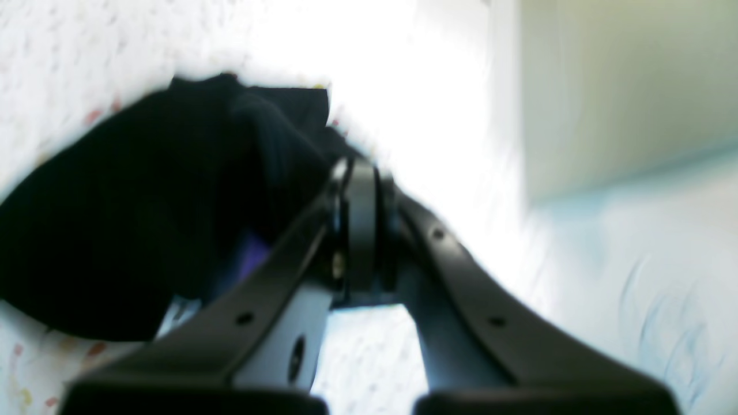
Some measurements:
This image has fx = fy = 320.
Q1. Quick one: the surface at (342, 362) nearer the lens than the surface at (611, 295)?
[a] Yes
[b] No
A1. a

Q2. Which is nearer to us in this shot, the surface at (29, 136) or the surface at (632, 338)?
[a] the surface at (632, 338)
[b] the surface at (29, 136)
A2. b

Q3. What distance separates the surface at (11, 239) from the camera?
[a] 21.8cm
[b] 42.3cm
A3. a

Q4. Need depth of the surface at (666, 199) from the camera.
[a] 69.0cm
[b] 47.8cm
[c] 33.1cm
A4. a

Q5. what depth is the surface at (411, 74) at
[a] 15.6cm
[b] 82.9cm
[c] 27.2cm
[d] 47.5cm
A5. d

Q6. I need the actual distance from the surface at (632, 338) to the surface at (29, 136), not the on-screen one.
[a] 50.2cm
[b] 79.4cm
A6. b

